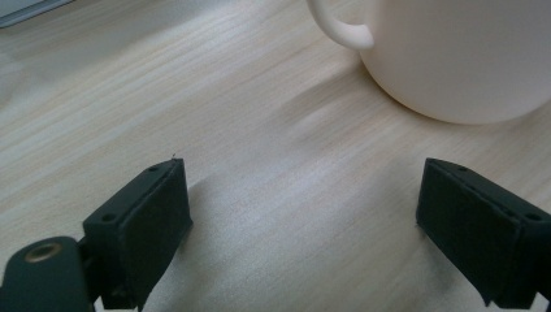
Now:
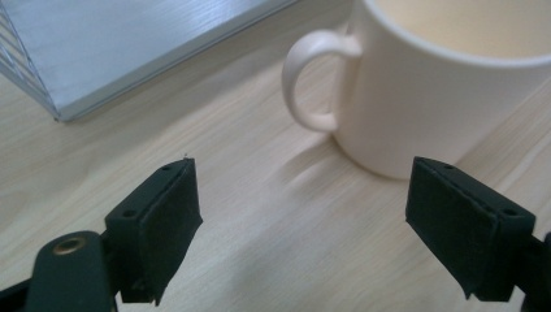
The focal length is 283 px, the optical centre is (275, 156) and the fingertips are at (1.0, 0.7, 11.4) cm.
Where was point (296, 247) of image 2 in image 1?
[305, 212]
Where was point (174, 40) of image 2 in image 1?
out of view
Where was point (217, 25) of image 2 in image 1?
out of view
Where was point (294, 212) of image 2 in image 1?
[303, 163]
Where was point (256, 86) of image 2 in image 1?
[257, 1]
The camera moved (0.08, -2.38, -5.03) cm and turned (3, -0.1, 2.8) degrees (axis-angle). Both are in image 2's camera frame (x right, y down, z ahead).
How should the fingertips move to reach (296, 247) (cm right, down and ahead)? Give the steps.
Match in image 1: (305, 212)
Lens distortion: small
Without the rotation = (305, 212) rotated by (-3, 0.1, -2.8) degrees = (309, 226)
Shift in y = 226 − 247 = -21 px
Pixels from centre = 226 − 156 = 70 px
Depth = (focal length × move down − pixels from centre × move ahead) / shift = (283 × (-2.38) − 70 × (-5.03)) / (-21) = (-673.54 − (-352.1)) / (-21) = -321.44 / (-21) = 15.3 cm
Right of the camera = (x − centre x) × depth / focal length = (296 − 275) × 15.3 / 283 = 1.1 cm
Down from the camera = (y − centre y) × depth / focal length = (247 − 156) × 15.3 / 283 = 4.9 cm
From the fingertips = (right, down, depth) − fingertips = (1.1, 4.9, 15.3) − (1.0, 0.7, 11.4) = (0.1, 4.2, 3.9) cm
Between the fingers? no
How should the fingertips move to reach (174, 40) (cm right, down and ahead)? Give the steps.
Match in image 1: out of view, so can't triangulate
Depth ≈ 20.5 cm
Right of the camera = (x − centre x) × depth / focal length = (174 − 275) × 20.5 / 283 = -7.3 cm
Down from the camera = (y − centre y) × depth / focal length = (40 − 156) × 20.5 / 283 = -8.4 cm
From the fingertips = (right, down, depth) − fingertips = (-7.3, -8.4, 20.5) − (1.0, 0.7, 11.4) = (-8.3, -9.1, 9.1) cm
Between the fingers? no
